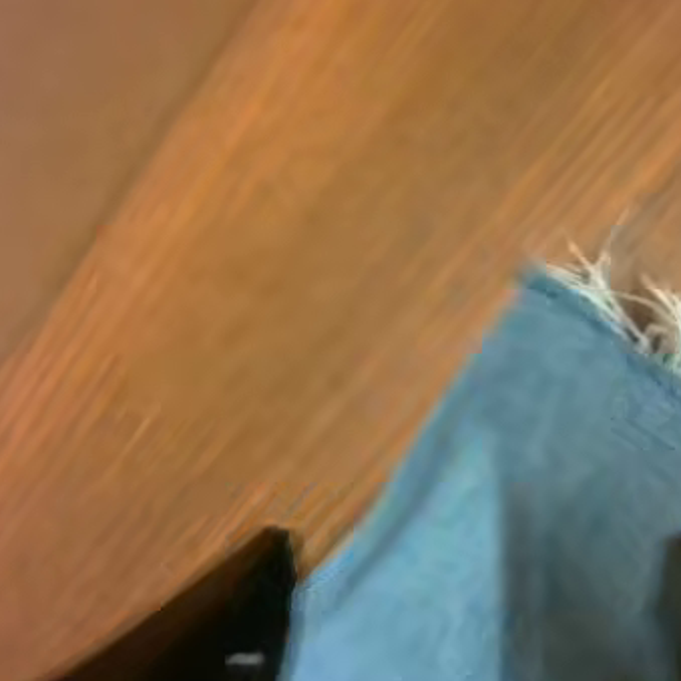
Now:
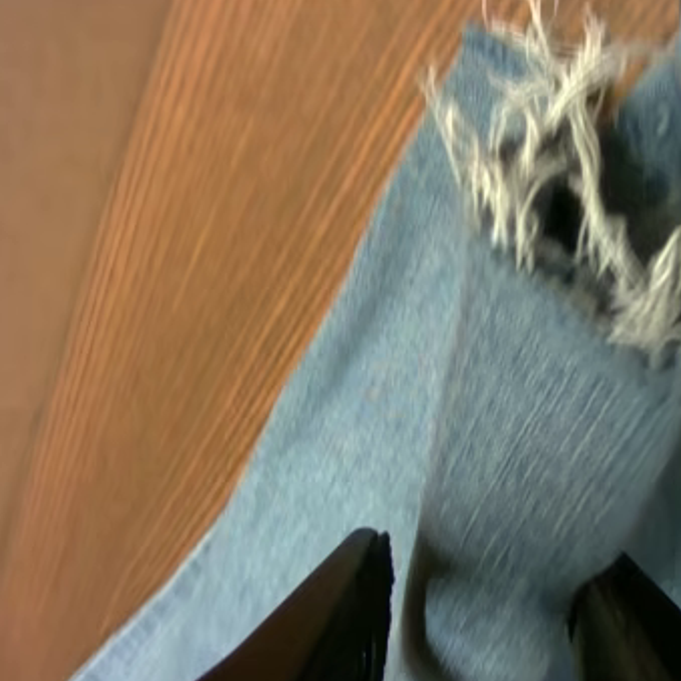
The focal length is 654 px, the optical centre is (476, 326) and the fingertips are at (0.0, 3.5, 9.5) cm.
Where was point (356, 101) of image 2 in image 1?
[378, 301]
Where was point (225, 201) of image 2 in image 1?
[193, 376]
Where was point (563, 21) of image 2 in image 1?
[621, 274]
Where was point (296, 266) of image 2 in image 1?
[285, 456]
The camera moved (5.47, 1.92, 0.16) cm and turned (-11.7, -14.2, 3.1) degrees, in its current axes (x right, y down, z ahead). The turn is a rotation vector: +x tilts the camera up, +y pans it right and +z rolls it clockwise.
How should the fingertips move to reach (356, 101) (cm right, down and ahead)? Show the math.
Match in image 1: (378, 301)
Lens distortion: small
Corrected for the turn = (378, 301) rotated by (11.7, 14.2, -3.1) degrees = (536, 165)
Shift in x = 536 − 356 = 180 px
Pixels from centre = 536 − 476 = 60 px
Depth = (focal length × move right − pixels from centre × move ahead) ÷ shift = (654 × 5.47 − 60 × 0.16) ÷ 180 = (3577.38 − 9.6) ÷ 180 = 3567.78 ÷ 180 = 19.8 cm
Right of the camera = (x − centre x) × depth ÷ focal length = (356 − 476) × 19.8 ÷ 654 = -3.6 cm
Down from the camera = (y − centre y) × depth ÷ focal length = (101 − 326) × 19.8 ÷ 654 = -6.8 cm
From the fingertips = (right, down, depth) − fingertips = (-3.6, -6.8, 19.8) − (0.0, 3.5, 9.5) = (-3.6, -10.3, 10.3) cm
Would the fingertips close on that exact spot? no
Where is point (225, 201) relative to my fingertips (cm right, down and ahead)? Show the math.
Match in image 1: (193, 376)
Lens distortion: small
Corrected for the turn = (193, 376) rotated by (11.7, 14.2, -3.1) degrees = (369, 253)
Shift in x = 369 − 225 = 144 px
Pixels from centre = 369 − 476 = -107 px
Depth = (focal length × move right − pixels from centre × move ahead) ÷ shift = (654 × 5.47 − (-107) × 0.16) ÷ 144 = (3577.38 − (-17.12)) ÷ 144 = 3594.5 ÷ 144 = 25.0 cm
Right of the camera = (x − centre x) × depth ÷ focal length = (225 − 476) × 25.0 ÷ 654 = -9.6 cm
Down from the camera = (y − centre y) × depth ÷ focal length = (201 − 326) × 25.0 ÷ 654 = -4.8 cm
From the fingertips = (right, down, depth) − fingertips = (-9.6, -4.8, 25.0) − (0.0, 3.5, 9.5) = (-9.6, -8.3, 15.5) cm
Would the fingertips close on that exact spot? no
